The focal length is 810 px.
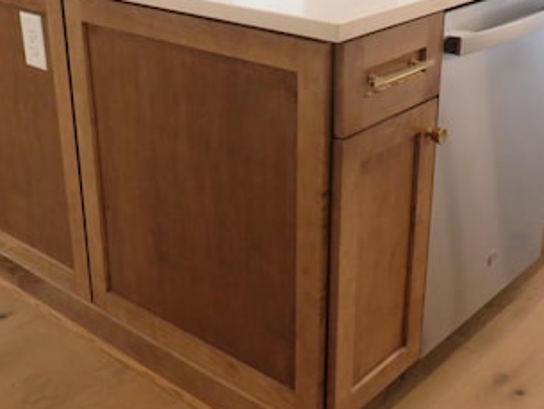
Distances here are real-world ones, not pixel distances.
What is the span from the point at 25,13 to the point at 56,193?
0.41 meters

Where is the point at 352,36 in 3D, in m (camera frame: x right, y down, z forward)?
(0.12, -0.25, 1.20)

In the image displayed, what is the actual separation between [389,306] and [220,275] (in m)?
0.33

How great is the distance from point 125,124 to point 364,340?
0.62 meters

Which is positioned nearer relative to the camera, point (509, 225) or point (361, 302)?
point (361, 302)

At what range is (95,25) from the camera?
1534mm

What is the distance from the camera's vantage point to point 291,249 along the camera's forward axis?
1398mm

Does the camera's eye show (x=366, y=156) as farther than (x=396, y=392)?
No

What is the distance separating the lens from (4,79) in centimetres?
183

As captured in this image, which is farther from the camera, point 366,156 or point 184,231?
point 184,231

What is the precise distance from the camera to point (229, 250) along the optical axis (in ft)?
4.94

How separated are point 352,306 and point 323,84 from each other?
0.43 metres

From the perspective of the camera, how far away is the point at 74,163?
1737 millimetres

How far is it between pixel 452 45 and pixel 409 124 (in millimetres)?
169

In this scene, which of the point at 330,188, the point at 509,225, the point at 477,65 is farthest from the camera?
the point at 509,225

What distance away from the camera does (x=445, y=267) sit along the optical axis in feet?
5.52

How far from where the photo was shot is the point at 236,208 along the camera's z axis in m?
1.45

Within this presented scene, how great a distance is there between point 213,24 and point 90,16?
0.32 m

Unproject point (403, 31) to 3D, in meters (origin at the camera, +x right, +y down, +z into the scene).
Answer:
(0.22, -0.29, 1.33)

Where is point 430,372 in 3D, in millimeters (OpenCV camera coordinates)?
(359, 377, 1842)

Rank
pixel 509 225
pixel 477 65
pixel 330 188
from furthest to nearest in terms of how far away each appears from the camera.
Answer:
pixel 509 225 > pixel 477 65 > pixel 330 188

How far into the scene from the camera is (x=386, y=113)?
4.42ft

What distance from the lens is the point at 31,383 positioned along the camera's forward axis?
5.96 ft
